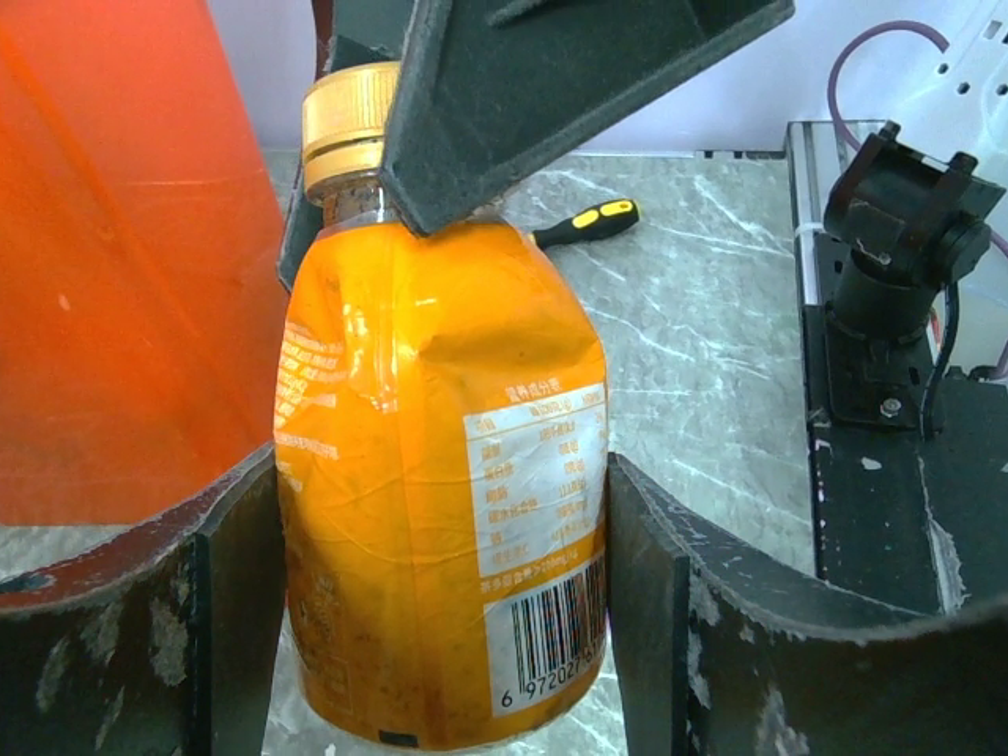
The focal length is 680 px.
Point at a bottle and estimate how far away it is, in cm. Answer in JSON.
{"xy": [443, 394], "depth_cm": 10.7}
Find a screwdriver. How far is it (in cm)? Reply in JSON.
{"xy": [607, 219], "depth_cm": 60.3}
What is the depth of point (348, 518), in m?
0.11
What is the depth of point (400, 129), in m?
0.10
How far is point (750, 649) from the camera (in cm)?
6.4
